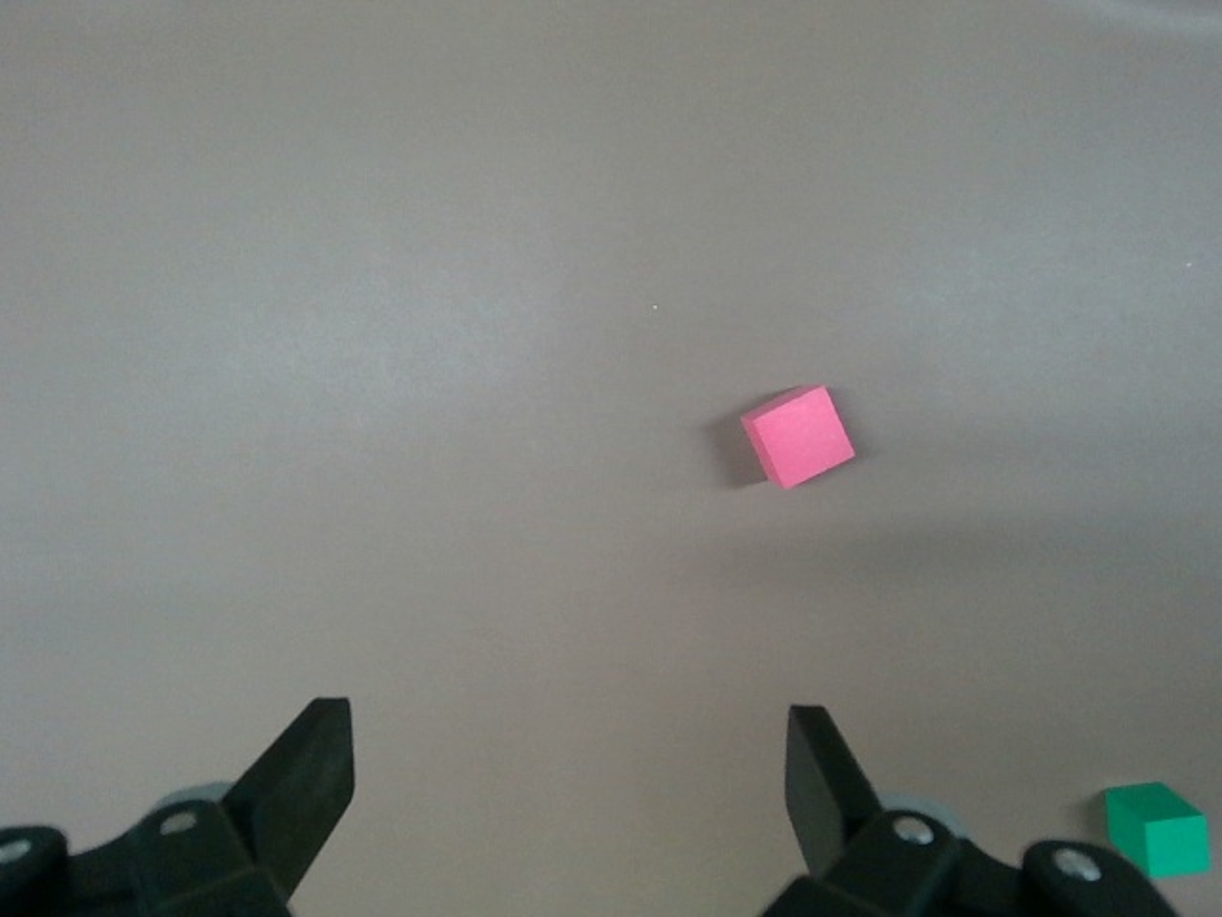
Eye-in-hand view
Input: In the real world, how wide is the pink cube at pixel (795, 430)?
Output: Somewhere near 6.5 cm.
Input: Could you estimate how far the green cube at pixel (1156, 830) is from the camera?
Output: Depth: 59.4 cm.
Input: How far is the pink cube at pixel (795, 430) away from the green cube at pixel (1156, 830)?
Output: About 44.2 cm.
